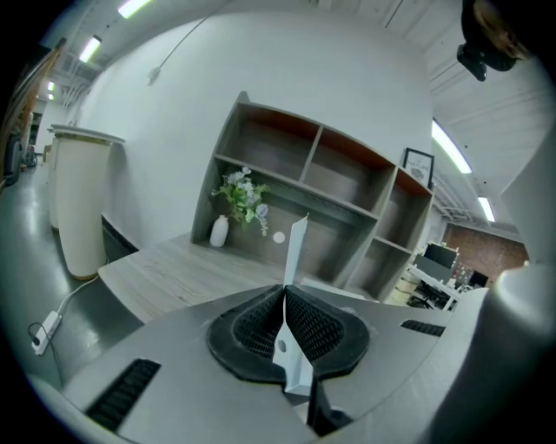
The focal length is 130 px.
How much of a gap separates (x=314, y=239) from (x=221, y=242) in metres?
0.40

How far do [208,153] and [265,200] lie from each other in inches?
13.85

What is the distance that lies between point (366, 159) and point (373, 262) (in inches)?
19.13

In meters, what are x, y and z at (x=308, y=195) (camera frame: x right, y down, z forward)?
(0.108, -0.103, 0.511)

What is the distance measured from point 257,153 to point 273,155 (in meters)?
0.07

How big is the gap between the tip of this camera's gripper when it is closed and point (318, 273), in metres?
0.54

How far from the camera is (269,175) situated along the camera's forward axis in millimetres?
405

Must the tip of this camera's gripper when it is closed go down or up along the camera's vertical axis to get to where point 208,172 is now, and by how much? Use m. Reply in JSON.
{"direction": "up", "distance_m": 0.222}

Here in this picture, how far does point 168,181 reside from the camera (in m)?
0.54

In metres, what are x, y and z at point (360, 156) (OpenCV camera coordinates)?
(0.308, -0.253, 0.436)

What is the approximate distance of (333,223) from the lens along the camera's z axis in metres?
0.54

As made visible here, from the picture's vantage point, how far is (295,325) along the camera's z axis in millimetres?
87

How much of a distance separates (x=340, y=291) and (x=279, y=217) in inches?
14.49

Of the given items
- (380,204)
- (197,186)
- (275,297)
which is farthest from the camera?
(197,186)

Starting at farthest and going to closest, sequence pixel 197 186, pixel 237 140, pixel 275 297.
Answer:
pixel 197 186, pixel 237 140, pixel 275 297

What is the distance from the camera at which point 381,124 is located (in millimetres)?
450

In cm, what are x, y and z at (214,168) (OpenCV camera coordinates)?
(-24.0, -18.8, 41.9)

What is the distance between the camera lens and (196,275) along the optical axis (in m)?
0.32

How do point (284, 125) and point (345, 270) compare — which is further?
point (345, 270)

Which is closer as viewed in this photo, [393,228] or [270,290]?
[270,290]

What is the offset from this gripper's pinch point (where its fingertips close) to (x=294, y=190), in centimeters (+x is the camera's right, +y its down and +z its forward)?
(4.5, -17.6, 40.1)

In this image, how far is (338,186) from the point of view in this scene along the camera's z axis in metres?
0.51

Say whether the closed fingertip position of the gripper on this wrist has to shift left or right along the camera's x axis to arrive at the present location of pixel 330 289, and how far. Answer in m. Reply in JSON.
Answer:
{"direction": "right", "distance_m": 0.158}

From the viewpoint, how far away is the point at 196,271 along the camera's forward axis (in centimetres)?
33.0

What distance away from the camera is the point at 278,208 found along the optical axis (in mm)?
541

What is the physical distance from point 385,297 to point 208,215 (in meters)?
0.87

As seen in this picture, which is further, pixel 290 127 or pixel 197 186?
pixel 197 186
